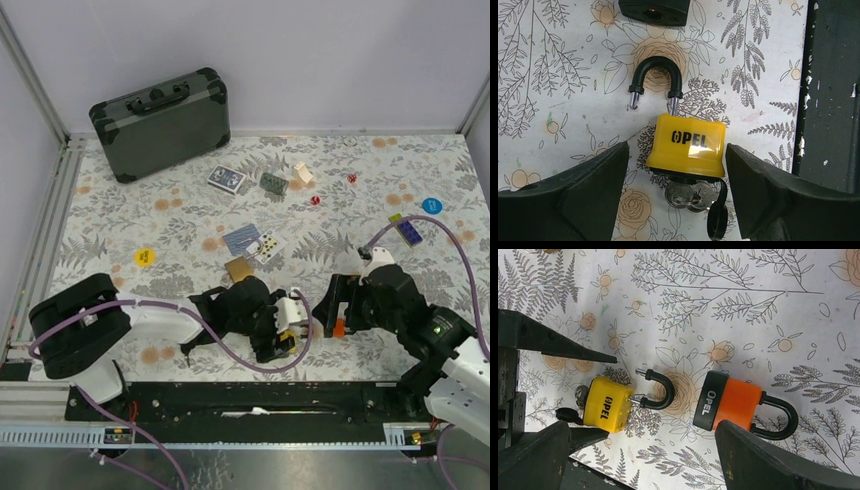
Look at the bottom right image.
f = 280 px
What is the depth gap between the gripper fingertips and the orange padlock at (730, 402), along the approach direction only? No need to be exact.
approx. 46 mm

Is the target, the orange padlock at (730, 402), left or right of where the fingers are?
right

